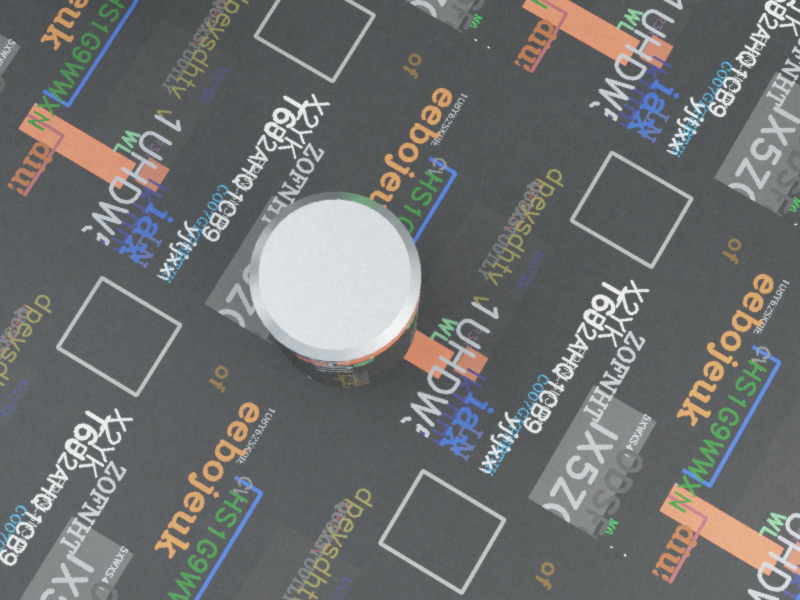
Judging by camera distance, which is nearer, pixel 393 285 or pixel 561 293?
pixel 393 285

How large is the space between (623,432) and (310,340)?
0.18 metres

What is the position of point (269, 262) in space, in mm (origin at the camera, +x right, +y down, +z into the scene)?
(-50, -14, 578)

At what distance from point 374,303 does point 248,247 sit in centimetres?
14.3

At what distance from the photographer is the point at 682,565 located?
2.239 ft

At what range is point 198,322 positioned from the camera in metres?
0.70

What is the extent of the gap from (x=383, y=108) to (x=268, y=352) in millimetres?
127

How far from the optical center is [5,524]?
2.246 feet

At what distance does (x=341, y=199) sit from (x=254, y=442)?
6.13 inches

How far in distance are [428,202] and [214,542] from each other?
0.18m

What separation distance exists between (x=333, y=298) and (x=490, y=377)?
140 mm

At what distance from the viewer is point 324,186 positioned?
0.71m

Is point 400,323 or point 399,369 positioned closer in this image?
point 400,323

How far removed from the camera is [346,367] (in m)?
0.60

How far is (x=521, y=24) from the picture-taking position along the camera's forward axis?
0.72 m

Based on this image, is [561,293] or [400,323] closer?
[400,323]

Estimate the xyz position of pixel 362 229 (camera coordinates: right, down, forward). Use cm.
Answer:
(-1.4, -2.7, 58.0)

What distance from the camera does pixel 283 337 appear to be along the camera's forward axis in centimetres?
57.6

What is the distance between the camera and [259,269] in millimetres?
578

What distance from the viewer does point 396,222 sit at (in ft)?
1.91

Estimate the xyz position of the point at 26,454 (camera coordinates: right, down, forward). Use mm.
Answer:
(-170, 70, 689)
